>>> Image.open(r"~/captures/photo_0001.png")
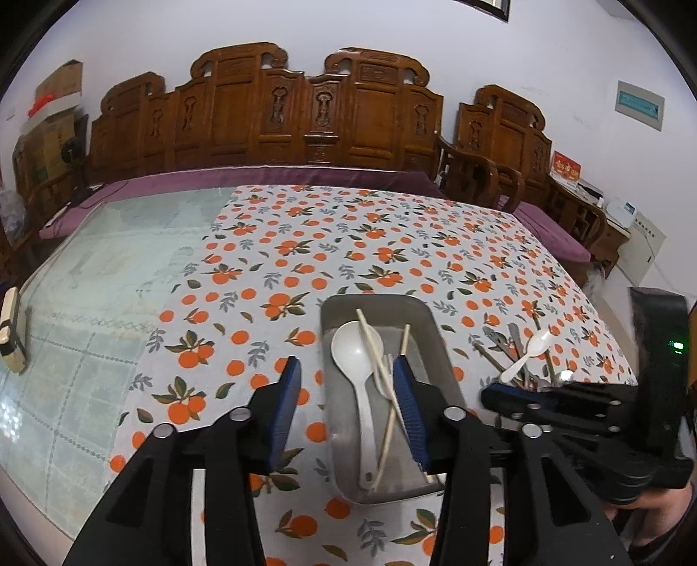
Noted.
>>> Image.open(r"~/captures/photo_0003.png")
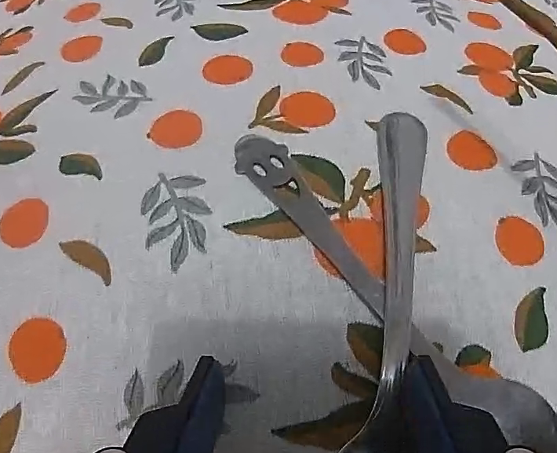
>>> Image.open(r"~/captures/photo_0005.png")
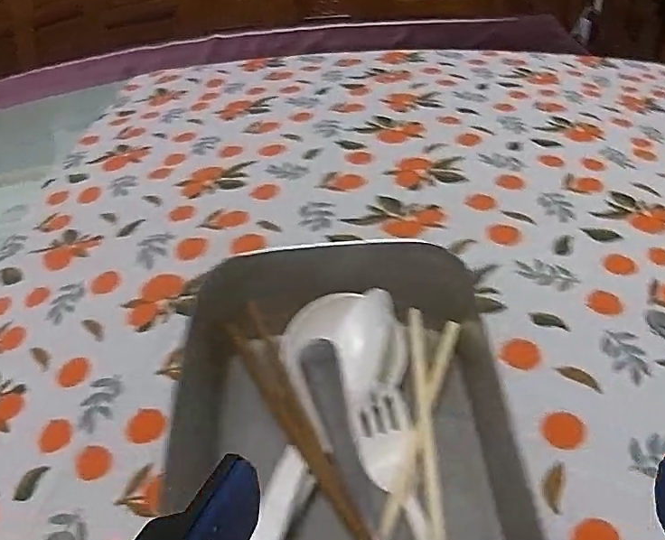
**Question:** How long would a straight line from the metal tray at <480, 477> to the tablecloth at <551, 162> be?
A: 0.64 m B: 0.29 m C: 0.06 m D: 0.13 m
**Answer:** B

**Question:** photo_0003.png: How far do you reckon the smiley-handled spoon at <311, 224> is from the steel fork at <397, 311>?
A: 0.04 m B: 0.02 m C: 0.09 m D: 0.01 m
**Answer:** A

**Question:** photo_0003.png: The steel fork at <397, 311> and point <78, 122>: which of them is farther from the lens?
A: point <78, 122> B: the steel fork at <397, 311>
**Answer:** A

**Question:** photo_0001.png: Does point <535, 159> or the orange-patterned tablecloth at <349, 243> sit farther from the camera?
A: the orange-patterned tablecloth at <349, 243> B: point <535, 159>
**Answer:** B

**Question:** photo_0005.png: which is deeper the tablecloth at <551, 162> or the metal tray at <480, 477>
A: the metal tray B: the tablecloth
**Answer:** B

